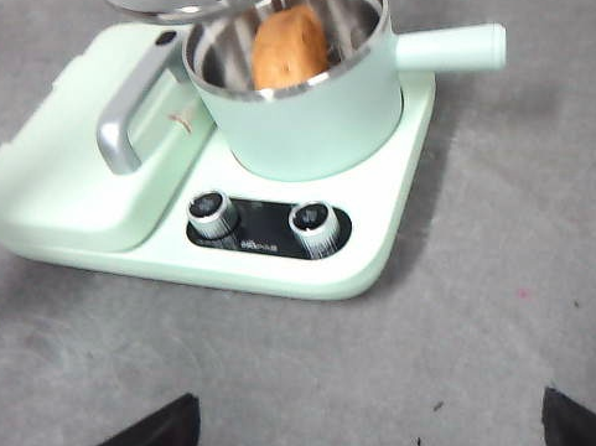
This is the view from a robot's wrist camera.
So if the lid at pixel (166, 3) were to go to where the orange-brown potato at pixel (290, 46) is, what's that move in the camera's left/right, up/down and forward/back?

Right 8cm, down 2cm, forward 3cm.

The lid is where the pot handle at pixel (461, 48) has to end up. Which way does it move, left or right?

Left.

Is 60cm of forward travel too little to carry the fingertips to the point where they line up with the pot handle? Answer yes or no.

No.

